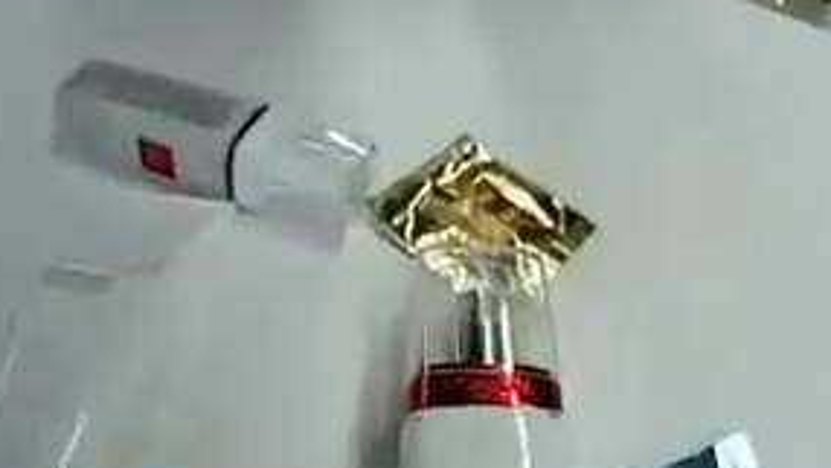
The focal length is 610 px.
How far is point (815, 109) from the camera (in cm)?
34.6
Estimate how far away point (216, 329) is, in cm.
17.0
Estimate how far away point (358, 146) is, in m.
0.197
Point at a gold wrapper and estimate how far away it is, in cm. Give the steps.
Location: (463, 207)
Edges: (410, 175), (554, 273)
Size in the image = √((554 - 410)² + (273 - 175)²) = 174 px
Real size ≈ 6.3 cm
Depth = focal length × real size / size in the image = 610 × 6.3 / 174 = 22.1 cm
